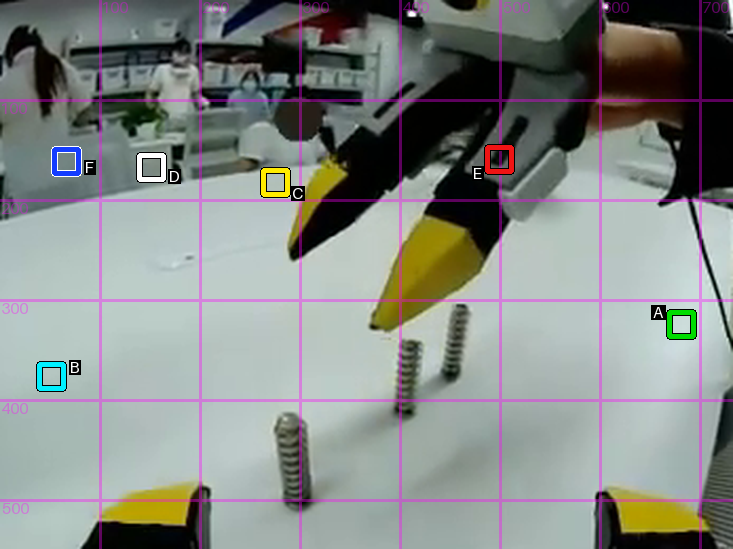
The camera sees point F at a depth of 121.5 cm.
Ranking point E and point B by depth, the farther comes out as point B.
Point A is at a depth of 41.4 cm.
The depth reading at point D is 264.3 cm.
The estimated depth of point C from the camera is 109.4 cm.
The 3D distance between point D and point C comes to 201.0 cm.
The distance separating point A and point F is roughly 163.7 cm.
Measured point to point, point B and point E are 36.2 cm apart.
